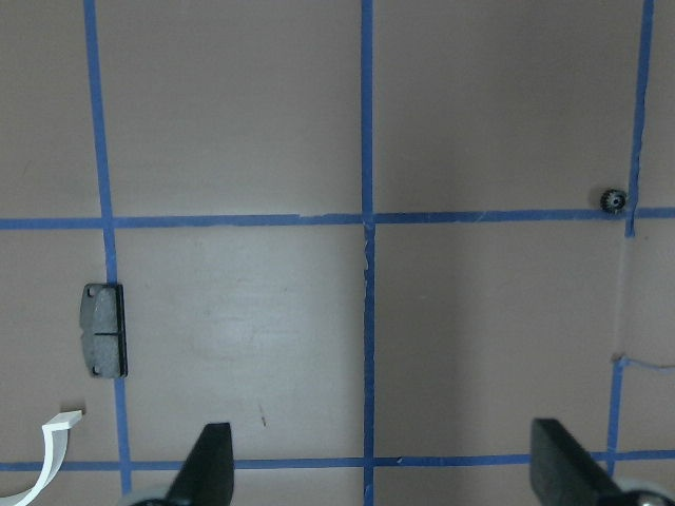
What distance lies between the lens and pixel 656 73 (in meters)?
0.423

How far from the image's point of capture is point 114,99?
0.423 meters

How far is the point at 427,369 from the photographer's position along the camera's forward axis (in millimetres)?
472

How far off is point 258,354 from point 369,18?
0.315 meters

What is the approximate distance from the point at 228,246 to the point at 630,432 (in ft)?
1.414

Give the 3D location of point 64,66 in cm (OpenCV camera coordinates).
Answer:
(-23.8, -15.7, 41.7)

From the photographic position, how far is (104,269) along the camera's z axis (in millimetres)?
451

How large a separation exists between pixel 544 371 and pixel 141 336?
1.261 ft

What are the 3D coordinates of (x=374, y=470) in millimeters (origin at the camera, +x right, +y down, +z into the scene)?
(29, 217, 488)

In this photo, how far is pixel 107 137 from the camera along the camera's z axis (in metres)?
0.429

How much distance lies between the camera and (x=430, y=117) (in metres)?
0.429

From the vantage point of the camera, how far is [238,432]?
1.572 feet

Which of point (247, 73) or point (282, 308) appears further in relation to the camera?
point (282, 308)

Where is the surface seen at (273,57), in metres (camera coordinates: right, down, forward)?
(-0.061, -0.165, 0.418)

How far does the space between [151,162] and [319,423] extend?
288 mm

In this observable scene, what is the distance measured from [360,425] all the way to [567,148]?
0.321m

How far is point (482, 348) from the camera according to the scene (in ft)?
1.541

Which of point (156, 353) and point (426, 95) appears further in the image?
point (156, 353)

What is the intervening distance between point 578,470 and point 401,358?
1.194 ft

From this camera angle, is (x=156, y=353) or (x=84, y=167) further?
(x=156, y=353)

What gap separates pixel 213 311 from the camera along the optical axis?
0.459m
